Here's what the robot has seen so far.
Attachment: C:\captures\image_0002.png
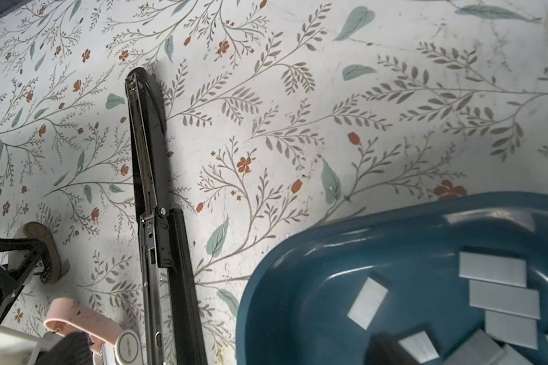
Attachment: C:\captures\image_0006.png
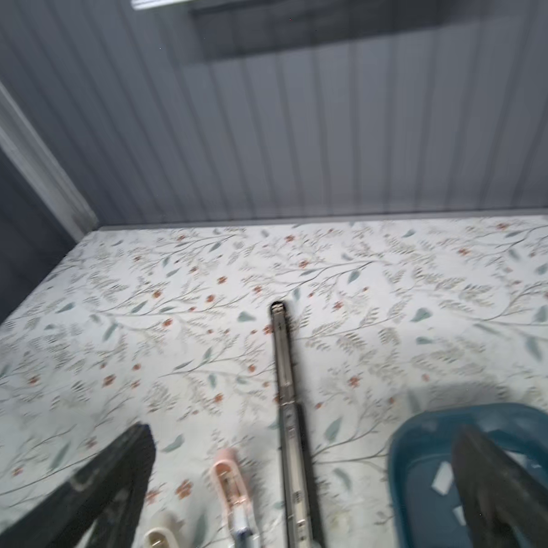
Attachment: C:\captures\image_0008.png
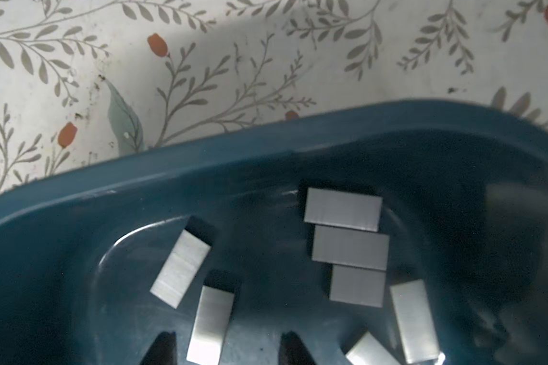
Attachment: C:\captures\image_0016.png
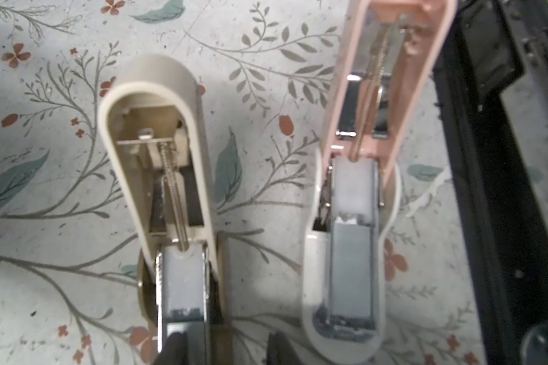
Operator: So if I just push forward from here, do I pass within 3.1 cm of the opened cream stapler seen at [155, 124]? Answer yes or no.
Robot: No.
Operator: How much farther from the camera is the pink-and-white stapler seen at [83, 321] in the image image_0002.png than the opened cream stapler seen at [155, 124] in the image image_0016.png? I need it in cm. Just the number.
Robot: 16.0
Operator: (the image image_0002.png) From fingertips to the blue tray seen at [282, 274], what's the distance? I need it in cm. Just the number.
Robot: 8.9
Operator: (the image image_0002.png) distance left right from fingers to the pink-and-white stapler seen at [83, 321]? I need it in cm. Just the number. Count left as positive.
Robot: 10.4
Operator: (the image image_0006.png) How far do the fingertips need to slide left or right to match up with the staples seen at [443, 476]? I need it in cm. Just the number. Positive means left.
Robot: -13.7
